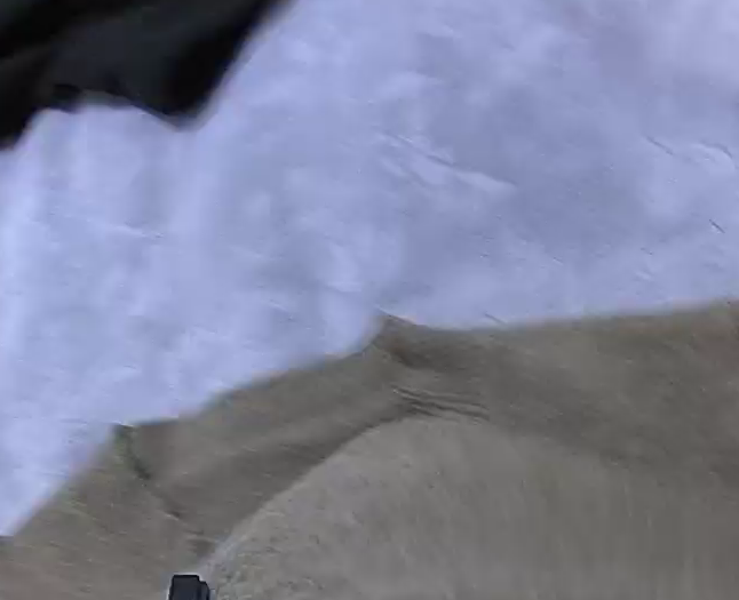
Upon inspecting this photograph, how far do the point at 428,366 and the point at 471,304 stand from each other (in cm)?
4.6

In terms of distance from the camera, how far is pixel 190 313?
0.304 m

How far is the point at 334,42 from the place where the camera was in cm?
34.3

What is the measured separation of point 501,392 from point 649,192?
0.090 meters

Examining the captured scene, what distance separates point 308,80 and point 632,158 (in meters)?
0.173

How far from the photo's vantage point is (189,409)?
27.7 cm

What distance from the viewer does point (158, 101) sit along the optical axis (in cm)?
39.0

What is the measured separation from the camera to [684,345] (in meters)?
0.188

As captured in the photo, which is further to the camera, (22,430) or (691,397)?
(22,430)

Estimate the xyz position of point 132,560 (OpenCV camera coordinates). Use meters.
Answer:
(-0.087, 0.097, 0.239)

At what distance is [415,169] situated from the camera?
0.274 meters

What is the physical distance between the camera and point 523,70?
269mm

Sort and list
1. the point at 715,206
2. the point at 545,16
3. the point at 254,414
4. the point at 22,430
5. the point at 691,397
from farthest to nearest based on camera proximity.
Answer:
1. the point at 22,430
2. the point at 545,16
3. the point at 254,414
4. the point at 715,206
5. the point at 691,397

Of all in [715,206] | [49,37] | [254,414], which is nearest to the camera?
[715,206]

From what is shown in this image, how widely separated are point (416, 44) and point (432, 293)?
0.130 m

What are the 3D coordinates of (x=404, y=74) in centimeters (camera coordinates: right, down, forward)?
(1.8, -9.9, 30.2)

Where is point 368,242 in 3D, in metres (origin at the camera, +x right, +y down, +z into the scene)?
(0.000, -0.022, 0.269)

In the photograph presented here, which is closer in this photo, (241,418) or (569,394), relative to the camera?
(569,394)

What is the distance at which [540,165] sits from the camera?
24.6 cm

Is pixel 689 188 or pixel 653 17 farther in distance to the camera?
pixel 653 17

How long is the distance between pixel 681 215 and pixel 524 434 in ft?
0.301

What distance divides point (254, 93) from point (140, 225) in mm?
93

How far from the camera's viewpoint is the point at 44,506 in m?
0.273
